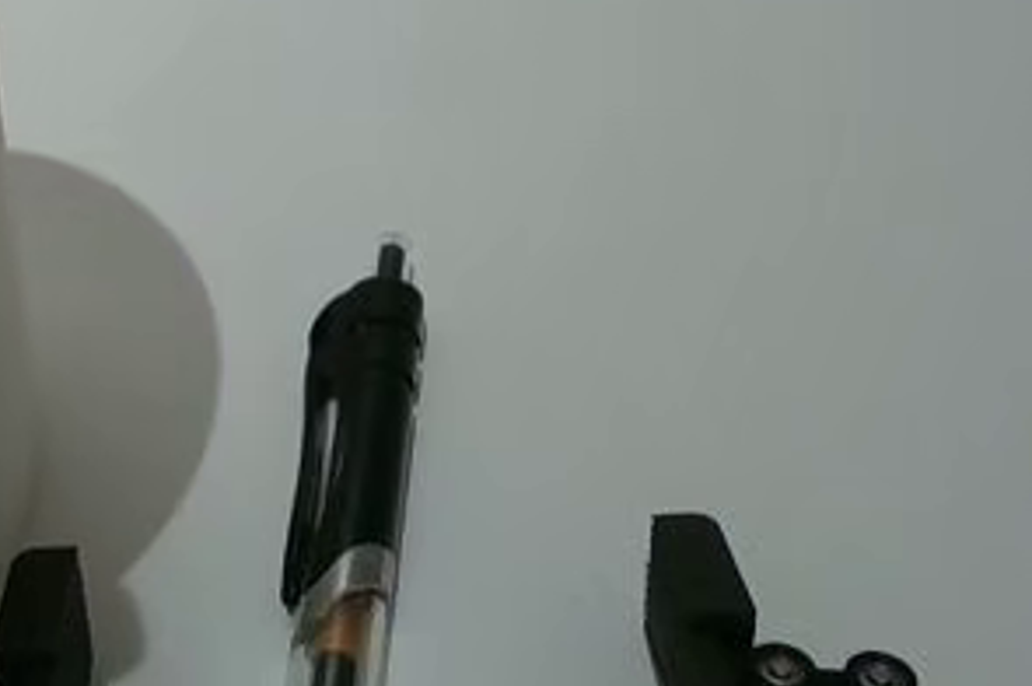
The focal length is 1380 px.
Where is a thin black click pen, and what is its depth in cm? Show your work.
Location: (351, 558)
Edges: (284, 548), (395, 560)
Size in pixels = √((395 - 284)² + (560 - 548)²) = 112 px
Physical size ≈ 1.5 cm
Depth = focal length · physical size / size in pixels = 1380 · 1.5 / 112 = 18.5 cm
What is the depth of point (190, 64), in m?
0.25
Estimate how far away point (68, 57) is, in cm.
24.6
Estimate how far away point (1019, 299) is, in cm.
20.5
